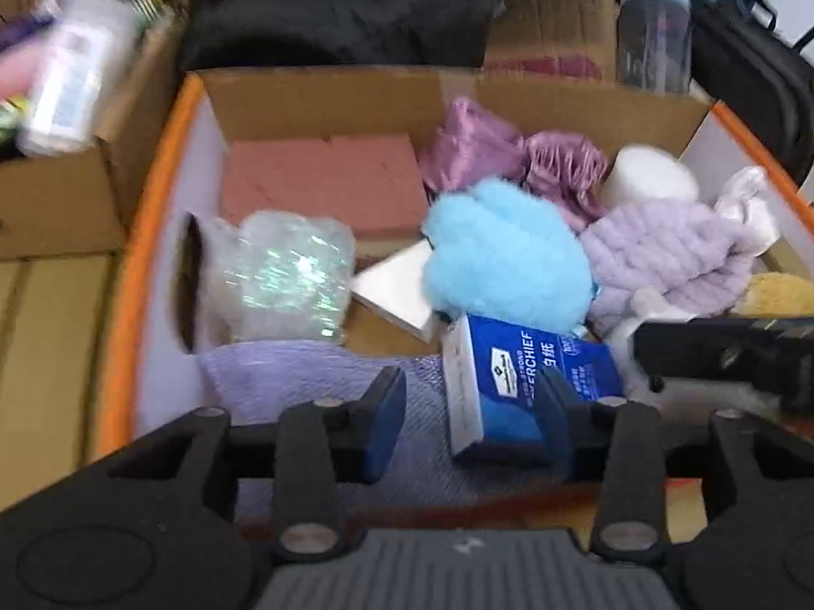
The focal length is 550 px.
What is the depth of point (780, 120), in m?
0.375
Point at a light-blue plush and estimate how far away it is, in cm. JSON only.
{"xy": [508, 259], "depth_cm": 23.3}
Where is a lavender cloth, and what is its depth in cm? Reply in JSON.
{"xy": [671, 246], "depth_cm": 25.1}
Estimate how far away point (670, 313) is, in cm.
22.8
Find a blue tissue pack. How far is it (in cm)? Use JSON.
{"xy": [492, 362], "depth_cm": 19.1}
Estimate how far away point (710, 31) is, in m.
0.454
